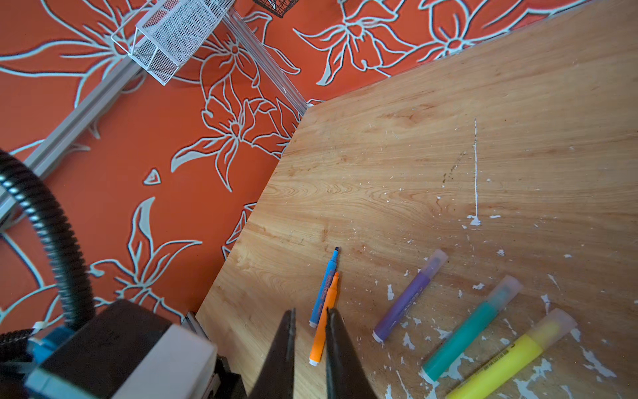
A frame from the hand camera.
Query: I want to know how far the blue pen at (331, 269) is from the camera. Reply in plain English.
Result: 37.6 centimetres, roughly.
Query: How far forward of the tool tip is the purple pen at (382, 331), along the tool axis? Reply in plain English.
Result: Still 11.3 centimetres.
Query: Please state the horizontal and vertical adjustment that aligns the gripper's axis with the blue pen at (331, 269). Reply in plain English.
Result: The alignment correction needed for the blue pen at (331, 269) in the tool frame is 3.6 centimetres to the right and 18.9 centimetres down.
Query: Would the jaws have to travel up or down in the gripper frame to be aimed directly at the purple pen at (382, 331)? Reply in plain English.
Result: It's down.
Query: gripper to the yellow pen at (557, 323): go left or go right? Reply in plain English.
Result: Going by the photo, right.
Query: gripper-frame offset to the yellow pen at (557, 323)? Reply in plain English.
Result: Shift 21.4 centimetres to the right, 9.3 centimetres down and 6.1 centimetres forward.
